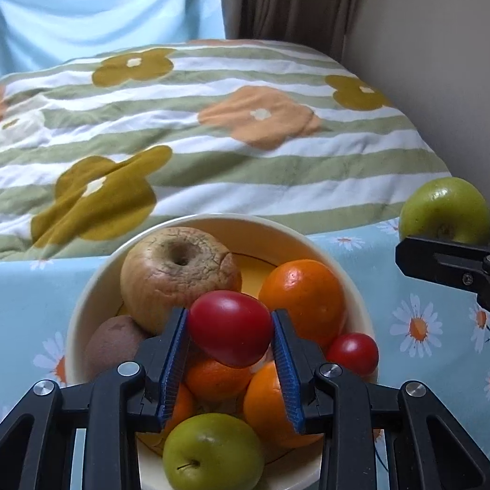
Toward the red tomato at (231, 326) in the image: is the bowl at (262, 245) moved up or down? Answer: Down
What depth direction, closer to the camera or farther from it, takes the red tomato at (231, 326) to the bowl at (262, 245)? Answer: Farther
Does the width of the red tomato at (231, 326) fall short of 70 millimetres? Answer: Yes
